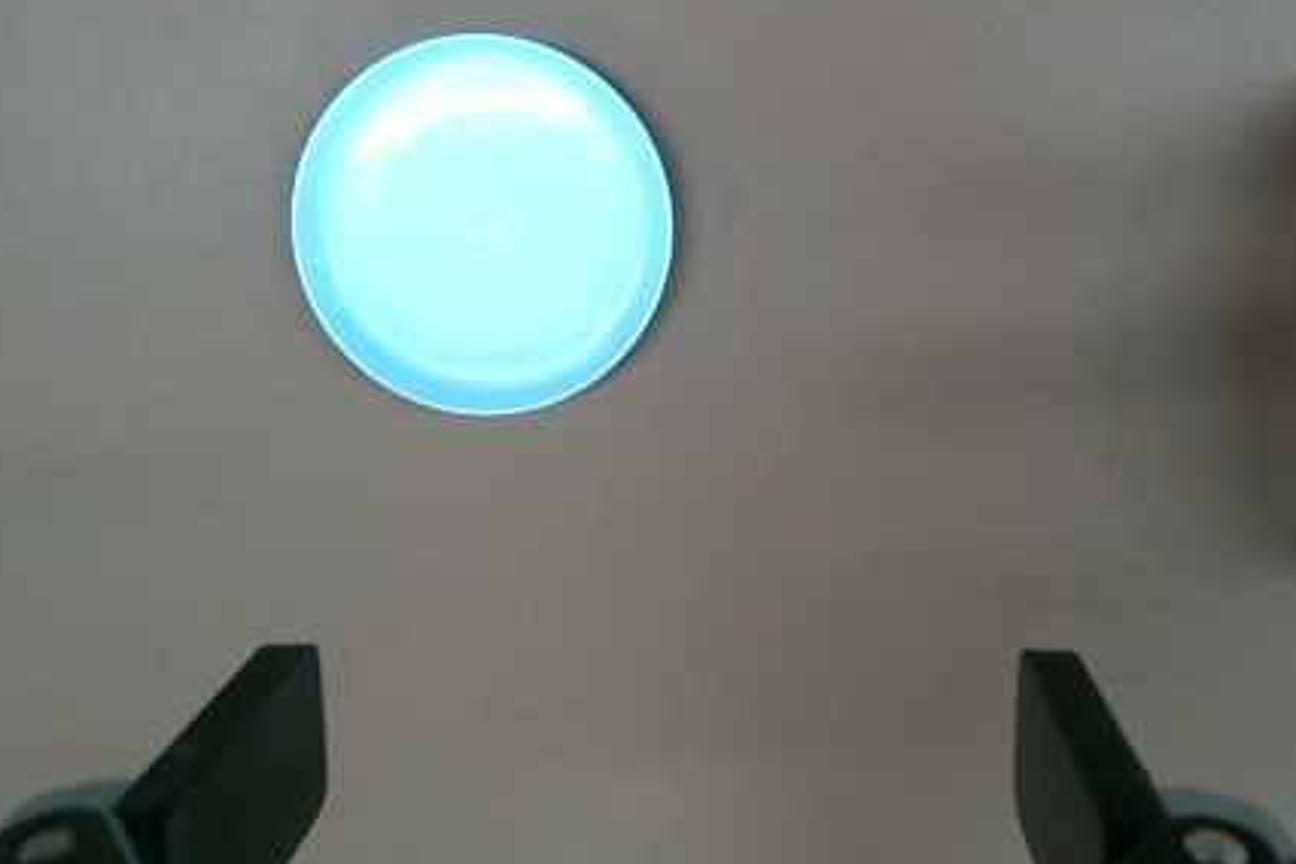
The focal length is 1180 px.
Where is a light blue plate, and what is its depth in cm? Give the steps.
Location: (479, 184)
Edges: (482, 34), (482, 415)
Size in pixels = 415 − 34 = 381 px
Actual size ≈ 18.6 cm
Distance = focal length × actual size ÷ size in pixels = 1180 × 18.6 ÷ 381 = 57.6 cm
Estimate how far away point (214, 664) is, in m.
0.62
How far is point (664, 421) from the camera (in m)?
0.60
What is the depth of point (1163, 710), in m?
0.62
